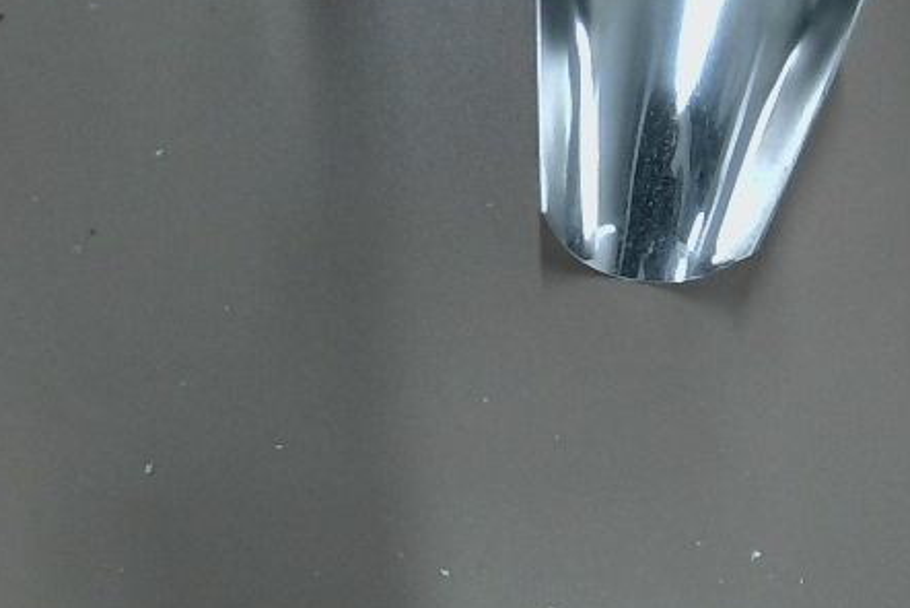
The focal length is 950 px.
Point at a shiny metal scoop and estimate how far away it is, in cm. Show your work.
Location: (694, 25)
Edge pixels: (540, 94), (824, 94)
Span in the image = 824 - 540 = 284 px
Actual span ~ 8.5 cm
Distance from the camera = focal length * actual span / span in the image = 950 * 8.5 / 284 = 28.4 cm
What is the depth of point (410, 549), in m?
0.313
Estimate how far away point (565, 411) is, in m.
0.313
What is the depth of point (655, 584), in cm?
31.4
